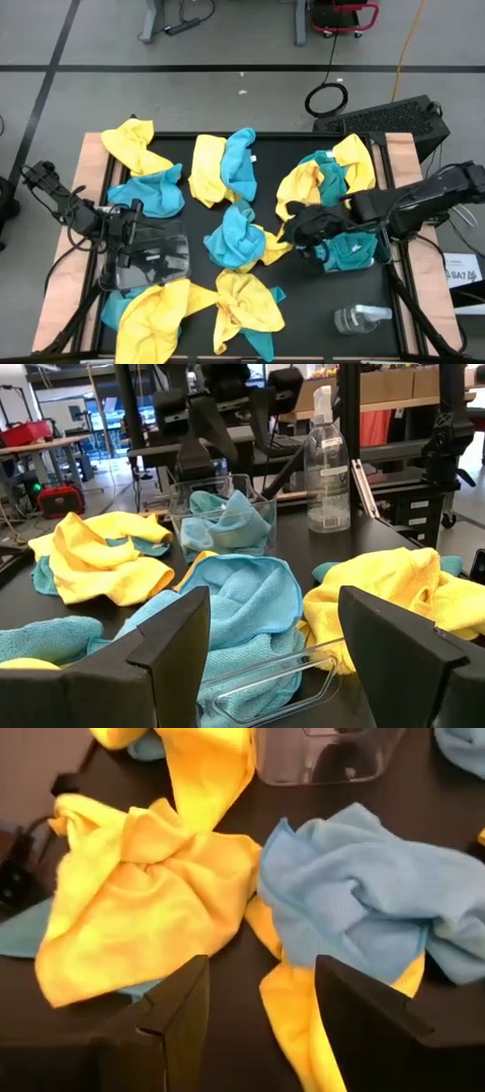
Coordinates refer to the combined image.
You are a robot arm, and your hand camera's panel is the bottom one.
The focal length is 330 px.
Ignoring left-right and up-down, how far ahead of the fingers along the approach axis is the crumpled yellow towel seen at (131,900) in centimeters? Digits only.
17

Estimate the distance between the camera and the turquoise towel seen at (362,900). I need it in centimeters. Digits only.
25

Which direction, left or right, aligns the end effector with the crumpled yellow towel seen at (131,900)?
left

